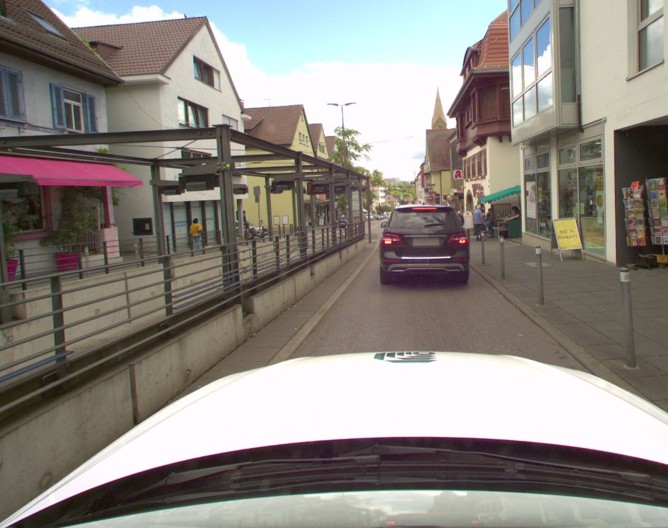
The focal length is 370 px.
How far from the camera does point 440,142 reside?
55473mm

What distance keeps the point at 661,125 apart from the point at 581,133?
74.2 inches

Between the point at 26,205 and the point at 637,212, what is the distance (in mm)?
21664

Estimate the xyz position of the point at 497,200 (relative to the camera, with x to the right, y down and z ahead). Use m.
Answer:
(9.28, -3.46, 19.58)

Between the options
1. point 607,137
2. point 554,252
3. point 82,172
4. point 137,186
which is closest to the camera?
point 607,137

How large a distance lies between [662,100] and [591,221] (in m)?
4.30

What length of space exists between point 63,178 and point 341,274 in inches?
378

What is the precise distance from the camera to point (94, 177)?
14.4m

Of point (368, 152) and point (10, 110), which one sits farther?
point (368, 152)

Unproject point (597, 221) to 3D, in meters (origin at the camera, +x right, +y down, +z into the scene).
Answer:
(7.31, -1.09, 9.20)

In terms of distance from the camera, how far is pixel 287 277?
651 centimetres

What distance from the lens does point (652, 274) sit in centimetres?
653

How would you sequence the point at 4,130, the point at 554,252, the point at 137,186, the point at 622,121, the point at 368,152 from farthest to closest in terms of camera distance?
1. the point at 368,152
2. the point at 137,186
3. the point at 4,130
4. the point at 554,252
5. the point at 622,121

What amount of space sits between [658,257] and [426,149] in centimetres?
5578

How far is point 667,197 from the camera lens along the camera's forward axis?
687 centimetres

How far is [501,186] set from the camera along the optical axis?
19418 mm

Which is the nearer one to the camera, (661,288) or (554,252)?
(661,288)

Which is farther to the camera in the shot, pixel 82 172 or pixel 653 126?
pixel 82 172

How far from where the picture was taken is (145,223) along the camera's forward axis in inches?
799

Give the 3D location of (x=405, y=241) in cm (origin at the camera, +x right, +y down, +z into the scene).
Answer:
(151, -45, 752)

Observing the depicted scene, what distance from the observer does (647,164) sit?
7.15m

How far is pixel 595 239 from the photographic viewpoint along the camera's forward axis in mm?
9158

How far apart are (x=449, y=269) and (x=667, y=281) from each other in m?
3.92
